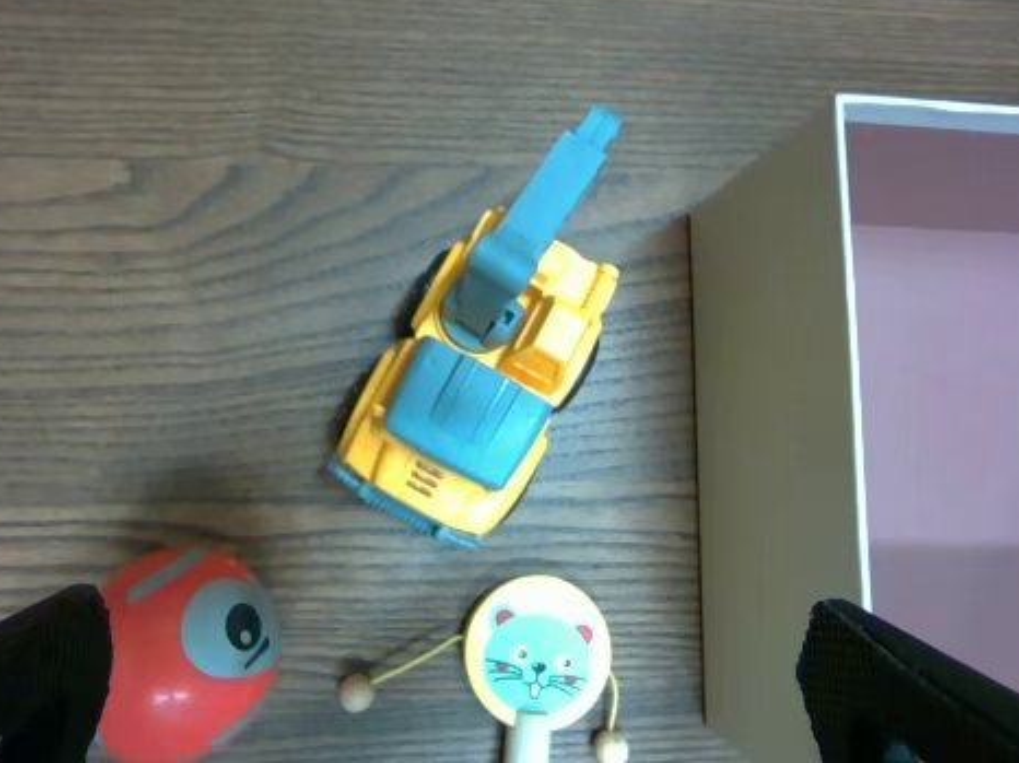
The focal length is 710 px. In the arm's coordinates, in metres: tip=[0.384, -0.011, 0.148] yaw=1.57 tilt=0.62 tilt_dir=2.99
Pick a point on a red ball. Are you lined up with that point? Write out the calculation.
Red ball: at (197, 643)
Spot straight below the gripper: (405, 535)
Gap right in the picture ≈ -0.056 m
Gap up in the picture ≈ -0.025 m
Picture right, in the arm's axes = (cos(yaw), sin(yaw)) = (cos(1.57), sin(1.57)) = (0.001, 1.000)
Picture up, in the arm's axes = (-sin(yaw), cos(yaw)) = (-1.000, 0.001)
Move = gap right × picture right + gap up × picture up = -0.056 × (0.001, 1.000) + (-0.025) × (-1.000, 0.001) = (0.025, -0.056) m
New position = tip + move = (0.384, -0.011) + (0.025, -0.056) = (0.409, -0.067) m
Distance to move = √(0.025² + (-0.056)²) = 0.061 m
Lined up (within 0.02 m)? 0.061 ≥ 0.02, so no
